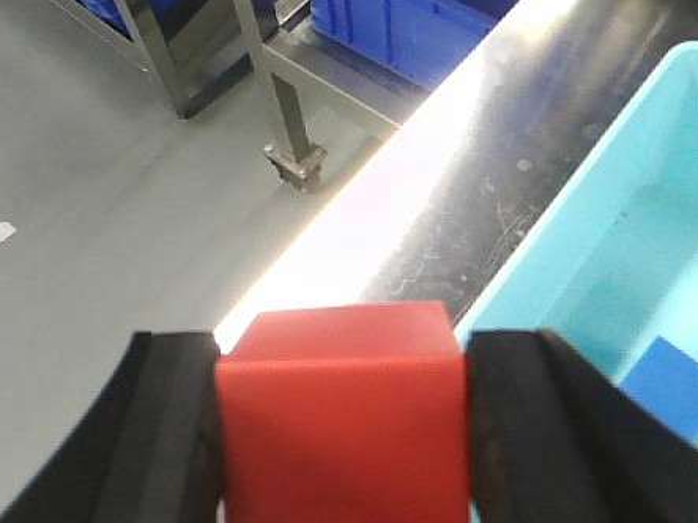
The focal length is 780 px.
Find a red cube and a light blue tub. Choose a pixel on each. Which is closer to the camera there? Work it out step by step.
Red cube: at (341, 437), depth ≈ 10.3 cm
Light blue tub: at (695, 216), depth ≈ 41.0 cm
Depths: 10.3 < 41.0
Answer: red cube
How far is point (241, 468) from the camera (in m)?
0.104
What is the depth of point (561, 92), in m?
0.472
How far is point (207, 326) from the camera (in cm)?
125.4
